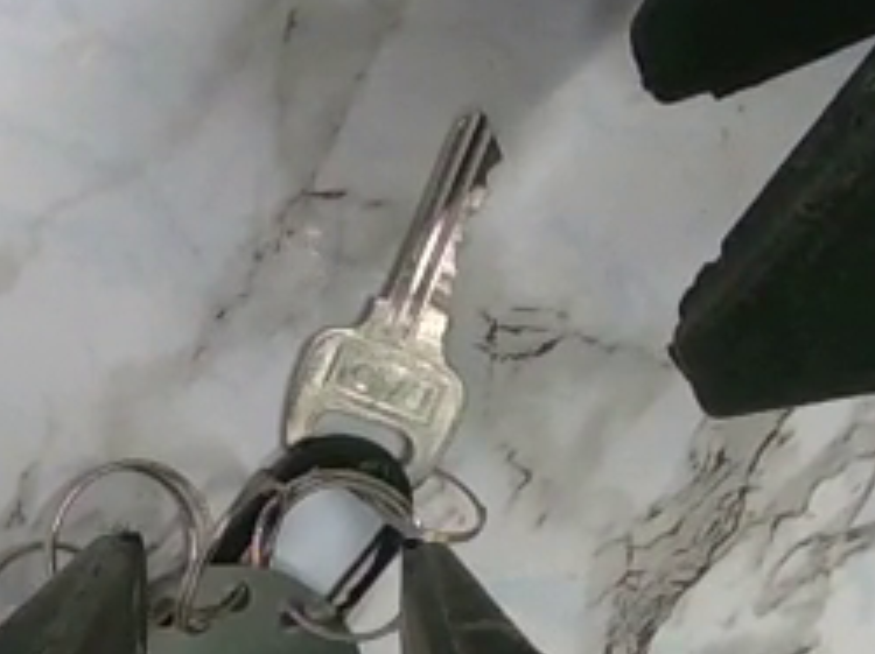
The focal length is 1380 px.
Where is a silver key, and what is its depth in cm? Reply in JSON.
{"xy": [383, 372], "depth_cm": 19.2}
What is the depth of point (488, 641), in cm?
11.2
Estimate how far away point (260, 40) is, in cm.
17.7
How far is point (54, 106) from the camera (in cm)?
17.1
